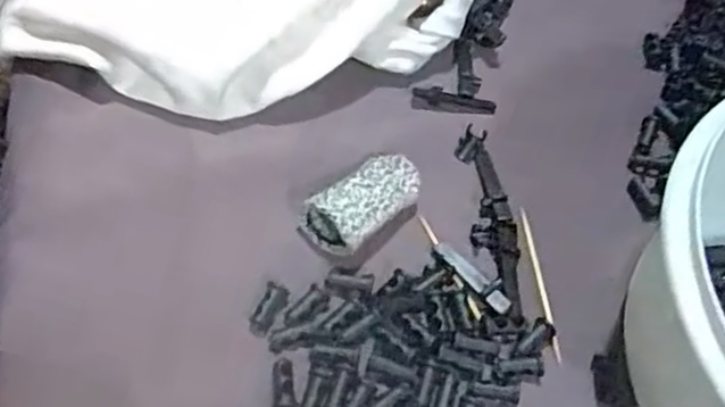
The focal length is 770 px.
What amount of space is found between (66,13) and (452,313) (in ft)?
0.628

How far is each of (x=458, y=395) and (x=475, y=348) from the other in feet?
0.057

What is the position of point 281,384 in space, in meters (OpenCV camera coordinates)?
(-0.026, 0.059, 0.248)

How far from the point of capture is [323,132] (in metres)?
0.311

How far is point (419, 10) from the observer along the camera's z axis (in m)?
0.326

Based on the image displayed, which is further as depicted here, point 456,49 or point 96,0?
point 456,49

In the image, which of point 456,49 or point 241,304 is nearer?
point 241,304

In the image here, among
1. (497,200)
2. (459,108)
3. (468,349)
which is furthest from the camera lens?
(459,108)

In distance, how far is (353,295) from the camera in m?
0.269

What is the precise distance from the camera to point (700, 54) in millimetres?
334

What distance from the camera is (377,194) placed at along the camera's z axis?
280 mm

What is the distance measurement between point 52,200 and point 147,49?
0.219ft

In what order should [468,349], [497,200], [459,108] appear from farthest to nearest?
[459,108] > [497,200] > [468,349]

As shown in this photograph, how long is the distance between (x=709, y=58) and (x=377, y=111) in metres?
0.146

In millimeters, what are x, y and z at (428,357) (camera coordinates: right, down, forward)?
(22, 52, 258)

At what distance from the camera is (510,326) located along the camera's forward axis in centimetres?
26.6

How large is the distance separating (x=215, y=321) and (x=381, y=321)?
0.187ft

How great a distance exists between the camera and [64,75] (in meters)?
0.316

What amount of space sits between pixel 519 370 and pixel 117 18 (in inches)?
7.90

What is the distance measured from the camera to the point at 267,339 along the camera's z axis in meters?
0.261

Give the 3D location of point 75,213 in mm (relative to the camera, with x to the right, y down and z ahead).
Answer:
(-106, 4, 283)

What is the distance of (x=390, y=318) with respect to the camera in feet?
0.867

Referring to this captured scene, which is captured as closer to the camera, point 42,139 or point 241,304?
point 241,304
